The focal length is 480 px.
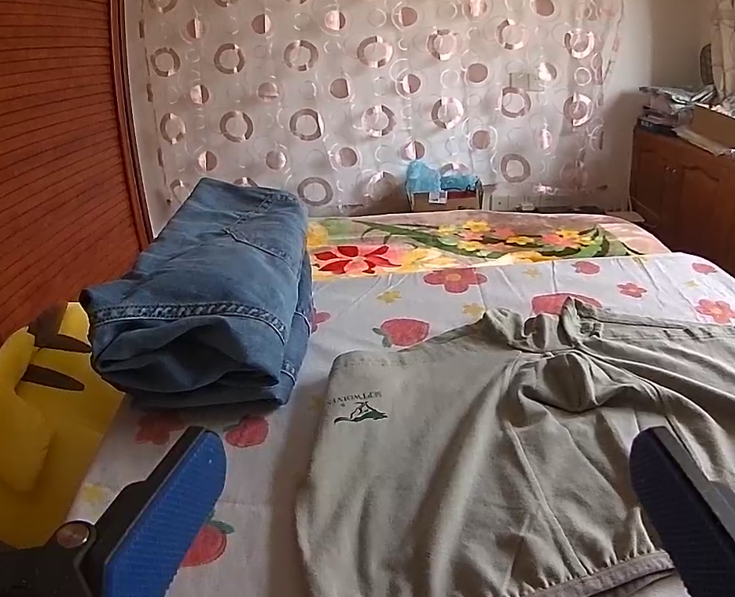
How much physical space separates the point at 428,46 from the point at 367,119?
1.339 feet

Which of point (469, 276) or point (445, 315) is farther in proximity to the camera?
point (469, 276)

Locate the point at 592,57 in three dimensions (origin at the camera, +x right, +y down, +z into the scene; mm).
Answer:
(961, -1073, 1797)

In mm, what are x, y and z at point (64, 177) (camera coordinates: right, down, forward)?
(-655, -254, 876)

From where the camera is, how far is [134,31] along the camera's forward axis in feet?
5.858

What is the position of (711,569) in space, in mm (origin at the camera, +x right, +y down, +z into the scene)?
(57, 47, 58)

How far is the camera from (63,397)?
526 mm

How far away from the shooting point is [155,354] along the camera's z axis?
0.307 metres

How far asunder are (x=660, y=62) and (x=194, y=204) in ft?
7.396

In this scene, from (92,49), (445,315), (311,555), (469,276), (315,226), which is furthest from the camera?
(315,226)

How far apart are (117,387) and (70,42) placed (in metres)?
0.946

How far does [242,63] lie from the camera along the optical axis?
1.869 m

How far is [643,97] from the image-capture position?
1856mm

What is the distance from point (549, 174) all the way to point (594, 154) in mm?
244

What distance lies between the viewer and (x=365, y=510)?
0.266m

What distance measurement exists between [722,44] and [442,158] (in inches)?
54.49

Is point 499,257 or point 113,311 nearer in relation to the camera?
point 113,311

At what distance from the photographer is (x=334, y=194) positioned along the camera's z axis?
2124 mm

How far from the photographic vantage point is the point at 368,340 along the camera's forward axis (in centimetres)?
43.2

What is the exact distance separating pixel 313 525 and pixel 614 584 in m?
0.167

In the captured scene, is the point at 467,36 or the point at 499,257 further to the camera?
the point at 467,36

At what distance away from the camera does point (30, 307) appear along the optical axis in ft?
2.503

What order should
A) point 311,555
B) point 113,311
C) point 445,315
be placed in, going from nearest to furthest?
point 311,555
point 113,311
point 445,315
